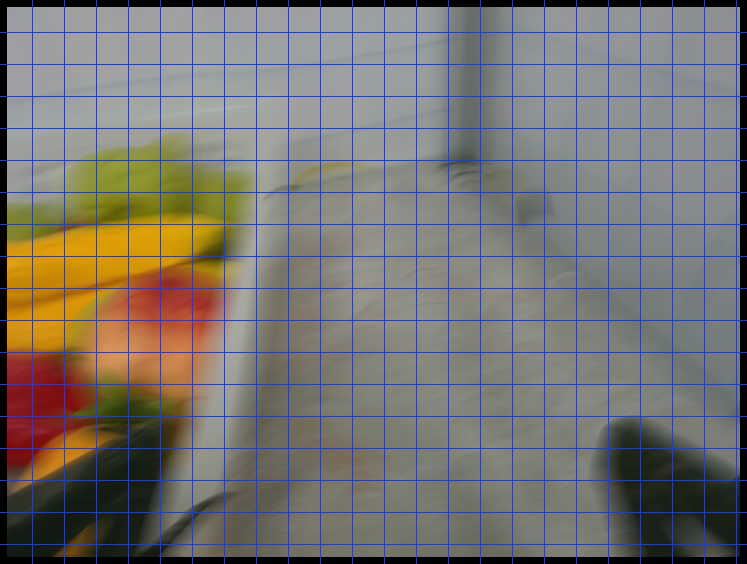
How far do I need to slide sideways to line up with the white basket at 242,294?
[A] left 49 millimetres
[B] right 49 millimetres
A
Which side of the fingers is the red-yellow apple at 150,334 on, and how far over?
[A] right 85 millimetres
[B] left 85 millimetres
B
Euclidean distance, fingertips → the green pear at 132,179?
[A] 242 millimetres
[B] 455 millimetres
A
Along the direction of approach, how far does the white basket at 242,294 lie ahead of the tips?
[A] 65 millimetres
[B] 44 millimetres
A
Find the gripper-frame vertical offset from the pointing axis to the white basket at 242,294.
Up 2 millimetres
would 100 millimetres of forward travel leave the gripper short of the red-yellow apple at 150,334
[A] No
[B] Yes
A
